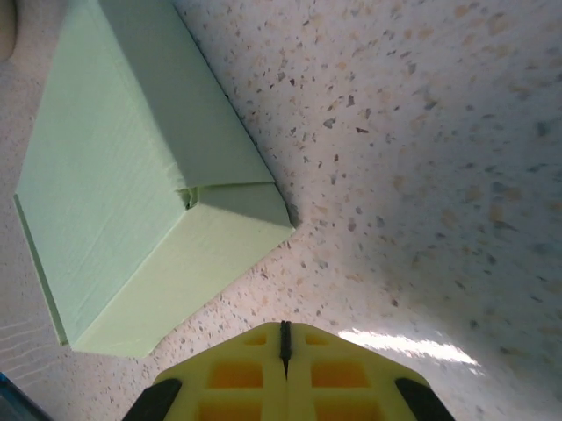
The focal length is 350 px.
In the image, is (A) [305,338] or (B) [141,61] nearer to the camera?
(A) [305,338]

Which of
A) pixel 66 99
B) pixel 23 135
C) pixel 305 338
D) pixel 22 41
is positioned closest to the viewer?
pixel 305 338

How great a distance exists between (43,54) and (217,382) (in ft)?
0.969

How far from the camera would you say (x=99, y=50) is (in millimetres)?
119

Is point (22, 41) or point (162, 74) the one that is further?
point (22, 41)

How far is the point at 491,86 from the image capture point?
8.4cm

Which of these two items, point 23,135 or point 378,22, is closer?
point 378,22

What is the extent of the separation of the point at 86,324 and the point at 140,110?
108 millimetres

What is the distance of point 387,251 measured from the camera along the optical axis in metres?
0.106

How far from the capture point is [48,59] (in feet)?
0.823

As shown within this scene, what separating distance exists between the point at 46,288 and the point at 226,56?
15.8 centimetres

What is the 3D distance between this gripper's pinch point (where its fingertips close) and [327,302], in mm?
33

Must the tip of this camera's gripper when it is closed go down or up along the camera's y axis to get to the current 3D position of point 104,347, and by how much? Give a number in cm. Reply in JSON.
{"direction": "down", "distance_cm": 3.6}

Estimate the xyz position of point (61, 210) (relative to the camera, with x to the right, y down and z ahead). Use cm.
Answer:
(-10.5, -0.2, 16.2)

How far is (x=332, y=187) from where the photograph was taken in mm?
115

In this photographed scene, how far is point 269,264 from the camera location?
0.138 metres

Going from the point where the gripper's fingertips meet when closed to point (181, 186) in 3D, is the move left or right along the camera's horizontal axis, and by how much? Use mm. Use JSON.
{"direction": "left", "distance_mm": 30}

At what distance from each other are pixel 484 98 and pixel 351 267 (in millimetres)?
61

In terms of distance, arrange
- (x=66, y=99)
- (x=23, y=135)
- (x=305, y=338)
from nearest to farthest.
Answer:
(x=305, y=338) → (x=66, y=99) → (x=23, y=135)

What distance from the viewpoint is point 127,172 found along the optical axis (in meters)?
0.117

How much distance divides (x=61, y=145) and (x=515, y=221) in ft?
0.570

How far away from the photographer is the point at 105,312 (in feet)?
0.477

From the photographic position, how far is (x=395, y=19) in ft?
0.313

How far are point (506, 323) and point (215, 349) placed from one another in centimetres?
7.4

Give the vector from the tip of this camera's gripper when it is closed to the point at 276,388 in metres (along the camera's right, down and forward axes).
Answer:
(-0.002, -0.004, -0.033)

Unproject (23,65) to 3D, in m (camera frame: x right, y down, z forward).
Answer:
(-0.219, -0.126, 0.287)

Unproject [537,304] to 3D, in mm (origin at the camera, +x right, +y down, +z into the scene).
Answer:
(63, 22, 83)
